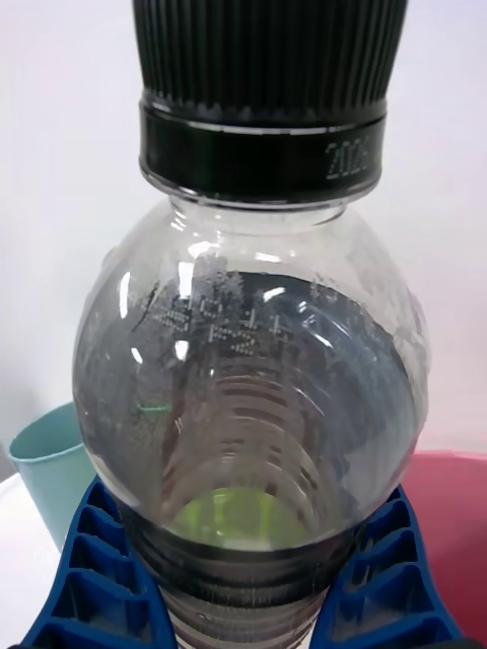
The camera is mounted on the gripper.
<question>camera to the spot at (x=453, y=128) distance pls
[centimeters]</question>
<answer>27.8</answer>
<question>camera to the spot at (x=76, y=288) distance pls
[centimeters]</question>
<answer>60.7</answer>
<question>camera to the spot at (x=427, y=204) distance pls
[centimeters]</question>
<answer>30.0</answer>
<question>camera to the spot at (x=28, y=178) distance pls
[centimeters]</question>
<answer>57.6</answer>
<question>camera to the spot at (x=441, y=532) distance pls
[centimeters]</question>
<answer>31.0</answer>
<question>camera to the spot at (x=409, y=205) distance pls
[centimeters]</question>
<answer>30.8</answer>
